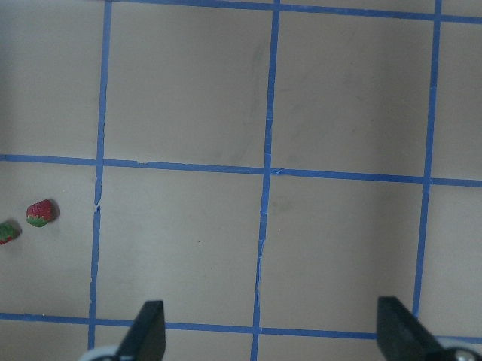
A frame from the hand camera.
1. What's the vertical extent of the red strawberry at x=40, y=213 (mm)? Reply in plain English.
I'd say 29 mm.
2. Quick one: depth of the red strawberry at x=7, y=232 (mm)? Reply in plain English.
493 mm or so.
